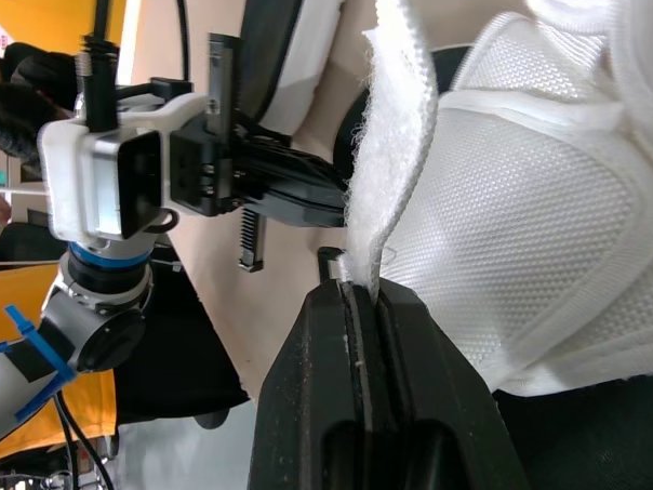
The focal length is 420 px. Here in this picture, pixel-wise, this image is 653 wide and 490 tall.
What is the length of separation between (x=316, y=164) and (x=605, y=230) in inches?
4.31

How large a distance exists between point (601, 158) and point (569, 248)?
0.031 m

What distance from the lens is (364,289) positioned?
0.262 feet

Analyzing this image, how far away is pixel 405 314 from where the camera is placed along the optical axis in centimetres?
7.2

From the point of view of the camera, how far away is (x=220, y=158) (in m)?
0.190

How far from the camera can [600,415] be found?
5.07 inches

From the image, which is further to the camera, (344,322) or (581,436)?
(581,436)

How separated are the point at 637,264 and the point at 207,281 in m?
0.349

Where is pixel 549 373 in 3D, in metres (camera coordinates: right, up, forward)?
(0.068, -0.039, 0.128)

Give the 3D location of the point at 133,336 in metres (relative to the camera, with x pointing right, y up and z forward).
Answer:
(-0.165, -0.079, 0.356)

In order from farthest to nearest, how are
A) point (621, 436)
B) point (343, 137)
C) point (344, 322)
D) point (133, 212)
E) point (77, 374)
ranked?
point (77, 374) → point (343, 137) → point (133, 212) → point (621, 436) → point (344, 322)

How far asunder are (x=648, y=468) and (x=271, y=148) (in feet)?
0.578

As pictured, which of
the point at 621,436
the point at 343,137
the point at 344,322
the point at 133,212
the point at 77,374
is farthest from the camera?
the point at 77,374

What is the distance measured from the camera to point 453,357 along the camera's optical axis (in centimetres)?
6.7

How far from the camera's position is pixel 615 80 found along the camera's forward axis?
0.130 metres

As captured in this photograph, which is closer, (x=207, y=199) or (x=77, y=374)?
(x=207, y=199)

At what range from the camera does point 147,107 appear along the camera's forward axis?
0.225m

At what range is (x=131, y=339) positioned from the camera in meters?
0.354

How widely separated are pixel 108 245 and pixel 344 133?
171mm

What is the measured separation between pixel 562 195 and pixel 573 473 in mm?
90

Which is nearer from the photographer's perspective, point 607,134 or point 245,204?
point 607,134

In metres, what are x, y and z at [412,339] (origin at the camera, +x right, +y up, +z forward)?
(0.014, -0.015, 0.067)

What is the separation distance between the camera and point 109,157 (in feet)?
0.511
